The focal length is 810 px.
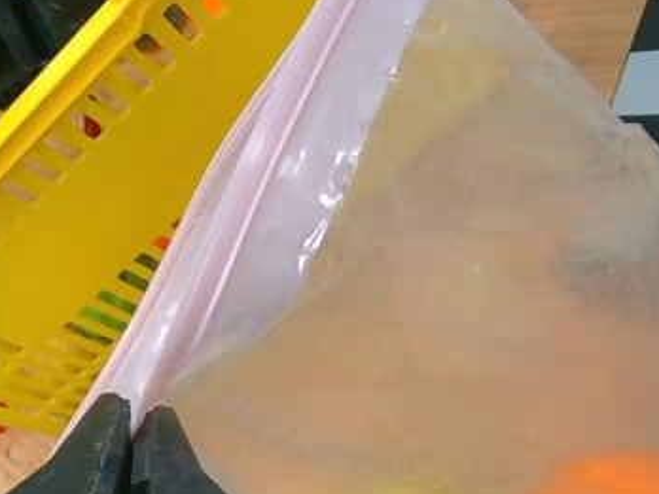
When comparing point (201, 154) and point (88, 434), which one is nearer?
point (88, 434)

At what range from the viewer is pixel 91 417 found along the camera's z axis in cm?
12.6

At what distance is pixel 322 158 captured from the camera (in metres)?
0.143

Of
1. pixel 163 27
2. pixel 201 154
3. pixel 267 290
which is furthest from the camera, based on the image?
pixel 201 154

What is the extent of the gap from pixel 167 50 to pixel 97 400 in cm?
27.2

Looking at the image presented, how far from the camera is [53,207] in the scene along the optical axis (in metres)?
0.398

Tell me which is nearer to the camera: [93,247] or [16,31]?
[16,31]

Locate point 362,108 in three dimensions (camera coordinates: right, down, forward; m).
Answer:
(0.005, -0.024, 0.147)

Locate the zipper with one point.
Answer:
(264, 152)

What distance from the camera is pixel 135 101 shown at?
38.2 centimetres

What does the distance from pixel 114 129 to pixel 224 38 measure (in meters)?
0.067

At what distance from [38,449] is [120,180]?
0.286 metres

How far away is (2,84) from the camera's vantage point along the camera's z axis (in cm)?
40.0

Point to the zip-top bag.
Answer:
[548,247]

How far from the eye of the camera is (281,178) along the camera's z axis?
0.141 meters

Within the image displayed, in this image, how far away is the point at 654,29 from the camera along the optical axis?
0.441 m

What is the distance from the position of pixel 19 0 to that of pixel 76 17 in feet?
0.095

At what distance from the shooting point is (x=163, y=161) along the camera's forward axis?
1.369 feet

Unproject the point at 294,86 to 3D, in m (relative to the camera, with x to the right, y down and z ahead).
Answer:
(-0.007, -0.028, 0.146)
